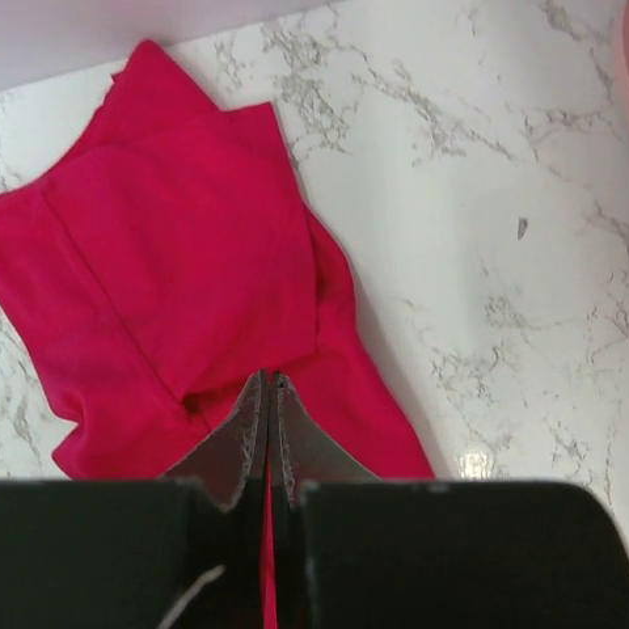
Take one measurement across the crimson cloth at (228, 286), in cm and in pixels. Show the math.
True size: about 22.1 cm
Opposite edges: (39, 377), (331, 238)
Size in the image = sqrt((331 - 39)^2 + (377 - 238)^2) = 323 px
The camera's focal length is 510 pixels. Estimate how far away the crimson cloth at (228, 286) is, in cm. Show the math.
Depth = focal length * true size / size in the image = 510 * 22.1 / 323 = 34.9 cm
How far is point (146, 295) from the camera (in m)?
0.349
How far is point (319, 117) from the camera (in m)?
0.348
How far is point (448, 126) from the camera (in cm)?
32.5
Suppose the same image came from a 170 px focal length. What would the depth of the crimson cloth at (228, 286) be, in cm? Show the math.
Depth = focal length * true size / size in the image = 170 * 22.1 / 323 = 11.6 cm
